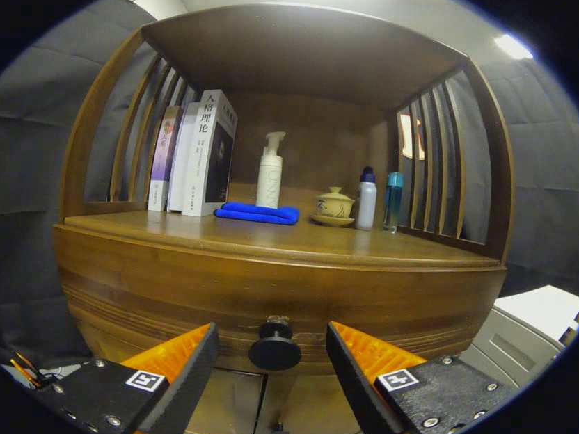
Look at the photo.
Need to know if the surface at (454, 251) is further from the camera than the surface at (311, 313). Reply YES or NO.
YES.

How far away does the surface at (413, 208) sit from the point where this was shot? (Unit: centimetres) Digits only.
43.1

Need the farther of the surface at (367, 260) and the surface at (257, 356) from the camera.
surface at (367, 260)

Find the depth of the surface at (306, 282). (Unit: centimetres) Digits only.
17.8

